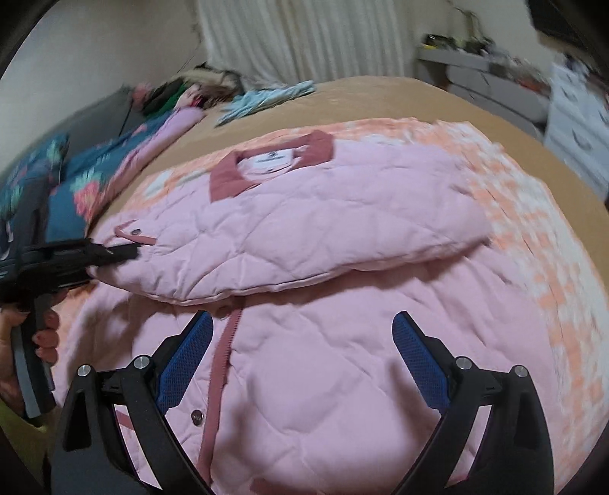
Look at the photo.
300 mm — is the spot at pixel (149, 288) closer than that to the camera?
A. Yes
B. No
A

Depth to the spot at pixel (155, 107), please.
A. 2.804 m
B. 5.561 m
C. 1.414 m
C

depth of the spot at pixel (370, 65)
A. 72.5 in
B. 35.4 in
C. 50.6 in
A

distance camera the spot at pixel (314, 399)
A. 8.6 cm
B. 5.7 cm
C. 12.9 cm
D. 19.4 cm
C

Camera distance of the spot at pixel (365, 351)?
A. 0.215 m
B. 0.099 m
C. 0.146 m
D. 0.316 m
C

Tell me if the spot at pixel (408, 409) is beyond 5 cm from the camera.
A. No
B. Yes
B

